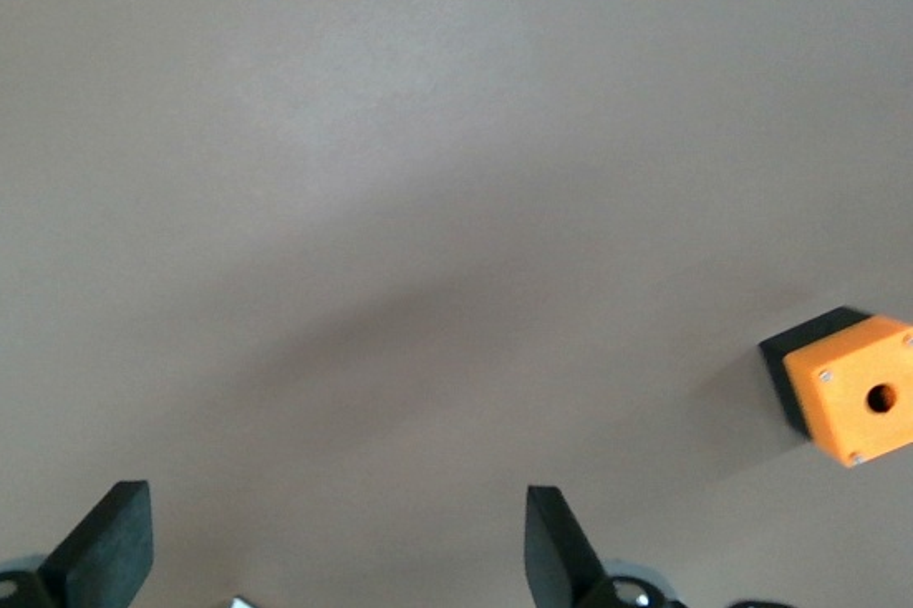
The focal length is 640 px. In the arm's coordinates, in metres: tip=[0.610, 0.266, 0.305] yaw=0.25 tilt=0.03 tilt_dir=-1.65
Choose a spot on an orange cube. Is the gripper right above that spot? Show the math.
Orange cube: at (857, 393)
Spot straight below the gripper: (372, 288)
Gap right in the image ≈ 0.325 m
Gap up in the image ≈ -0.066 m
Image right, in the arm's axes = (cos(yaw), sin(yaw)) = (cos(0.25), sin(0.25)) = (0.969, 0.247)
Image up, in the arm's axes = (-sin(yaw), cos(yaw)) = (-0.247, 0.969)
Move = gap right · image right + gap up · image up = 0.325 · (0.969, 0.247) + (-0.066) · (-0.247, 0.969) = (0.331, 0.016) m
New position = tip + move = (0.610, 0.266) + (0.331, 0.016) = (0.941, 0.282) m
Length of the move = √(0.331² + 0.016²) = 0.331 m
Lined up (within 0.02 m)? 0.331 ≥ 0.02, so no
